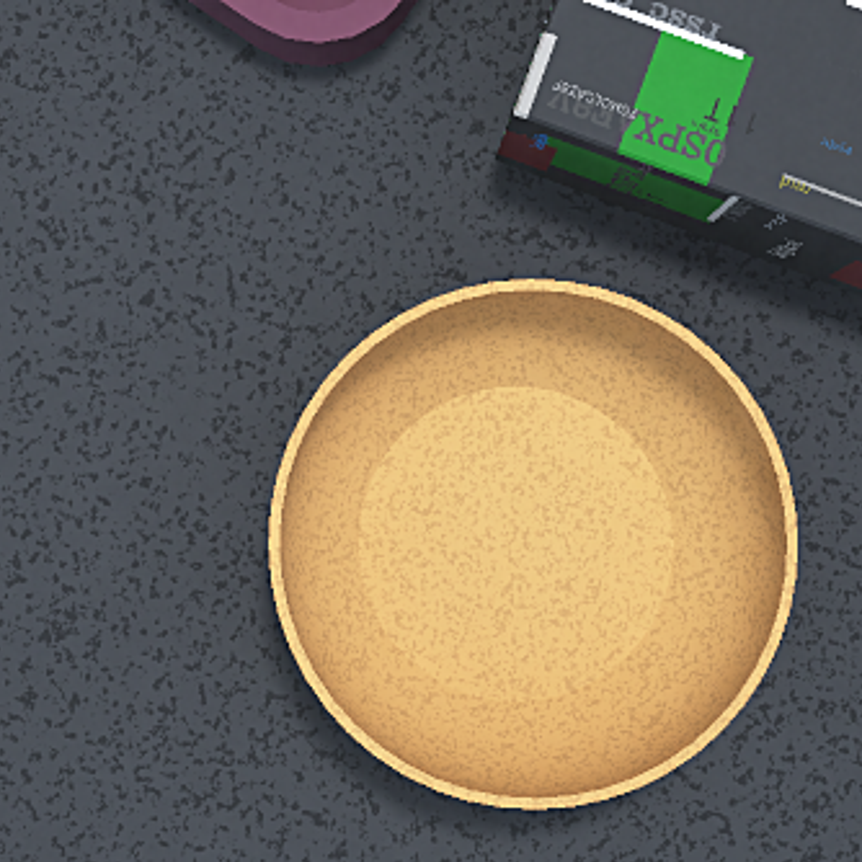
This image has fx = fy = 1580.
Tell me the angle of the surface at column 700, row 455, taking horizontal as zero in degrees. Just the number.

50

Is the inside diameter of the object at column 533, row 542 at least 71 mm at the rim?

yes

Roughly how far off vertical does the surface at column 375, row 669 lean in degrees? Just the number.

44

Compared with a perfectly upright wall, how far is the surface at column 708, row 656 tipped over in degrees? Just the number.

31

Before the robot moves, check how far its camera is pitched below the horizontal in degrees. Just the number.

84

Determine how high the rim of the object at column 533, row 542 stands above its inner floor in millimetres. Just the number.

35

